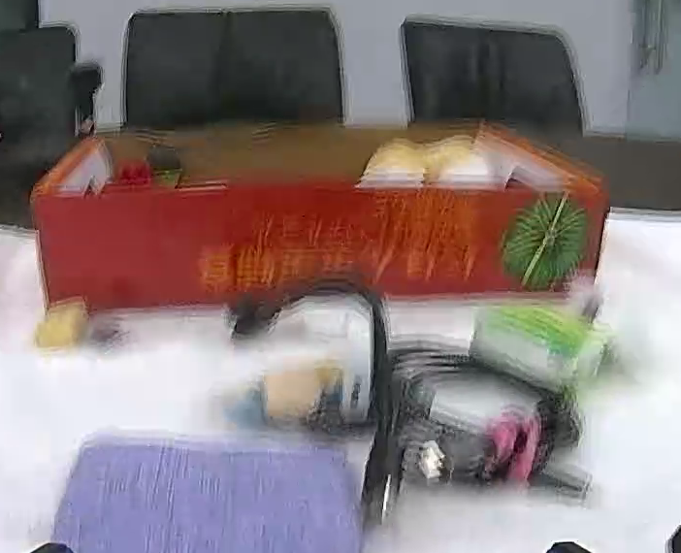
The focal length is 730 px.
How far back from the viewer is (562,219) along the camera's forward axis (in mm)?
406

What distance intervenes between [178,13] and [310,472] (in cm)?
148.3

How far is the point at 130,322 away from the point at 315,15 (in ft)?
4.464

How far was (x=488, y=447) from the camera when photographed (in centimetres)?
23.5

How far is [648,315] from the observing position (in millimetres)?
405

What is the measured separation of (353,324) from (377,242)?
0.052 m

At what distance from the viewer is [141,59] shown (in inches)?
58.29

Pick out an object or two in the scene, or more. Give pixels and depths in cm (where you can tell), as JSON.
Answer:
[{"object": "small tube", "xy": [306, 393], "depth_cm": 29.0}, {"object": "green packet", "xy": [548, 344], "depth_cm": 30.0}, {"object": "black cable", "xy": [412, 437]}, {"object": "red box", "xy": [315, 247], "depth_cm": 38.8}]

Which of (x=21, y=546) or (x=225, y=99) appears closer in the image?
(x=21, y=546)

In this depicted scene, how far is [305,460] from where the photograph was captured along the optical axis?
24.3 centimetres

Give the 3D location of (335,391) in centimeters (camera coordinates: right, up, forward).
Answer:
(-0.2, -4.6, 28.9)

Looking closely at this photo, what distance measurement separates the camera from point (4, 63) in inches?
57.43

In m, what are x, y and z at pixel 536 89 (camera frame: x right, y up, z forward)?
(0.510, 0.495, 1.810)

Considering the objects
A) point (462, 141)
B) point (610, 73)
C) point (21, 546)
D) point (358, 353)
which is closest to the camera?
point (21, 546)

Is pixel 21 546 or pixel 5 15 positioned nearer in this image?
pixel 21 546

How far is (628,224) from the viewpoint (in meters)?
0.564

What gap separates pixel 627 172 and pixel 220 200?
0.660 m

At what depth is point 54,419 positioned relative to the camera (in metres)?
0.281
